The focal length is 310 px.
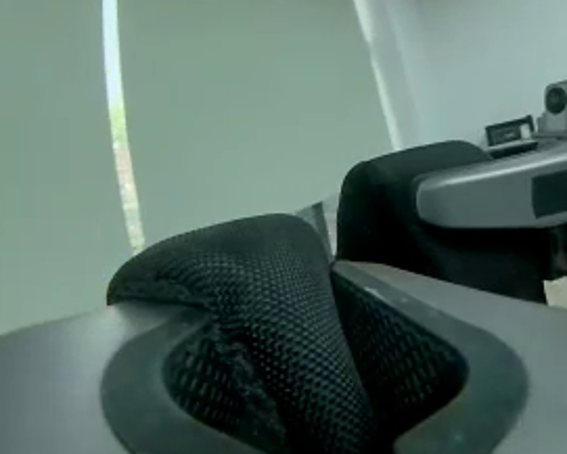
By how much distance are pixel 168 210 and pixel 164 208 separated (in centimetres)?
1.8

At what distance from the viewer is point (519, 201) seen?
11.7cm

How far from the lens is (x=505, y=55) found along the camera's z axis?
2418 millimetres

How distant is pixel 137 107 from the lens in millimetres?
971

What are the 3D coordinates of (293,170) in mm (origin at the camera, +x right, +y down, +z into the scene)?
(50, -269, 1522)

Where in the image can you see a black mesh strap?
(252, 314)

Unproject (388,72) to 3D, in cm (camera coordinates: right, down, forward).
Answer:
(85.5, -120.4, 221.9)

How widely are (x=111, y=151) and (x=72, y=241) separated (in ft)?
0.977

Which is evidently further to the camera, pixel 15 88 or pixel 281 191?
pixel 281 191

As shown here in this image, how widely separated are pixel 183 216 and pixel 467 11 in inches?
136.16

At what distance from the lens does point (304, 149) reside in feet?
5.204

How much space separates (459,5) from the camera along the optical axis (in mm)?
2486

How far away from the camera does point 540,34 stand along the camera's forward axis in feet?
6.877

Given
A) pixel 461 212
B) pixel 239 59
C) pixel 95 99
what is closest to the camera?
pixel 461 212

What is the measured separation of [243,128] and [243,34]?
1.574 ft

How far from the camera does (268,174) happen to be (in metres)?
1.398

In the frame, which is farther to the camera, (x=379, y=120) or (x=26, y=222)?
(x=379, y=120)

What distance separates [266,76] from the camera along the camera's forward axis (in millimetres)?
1398
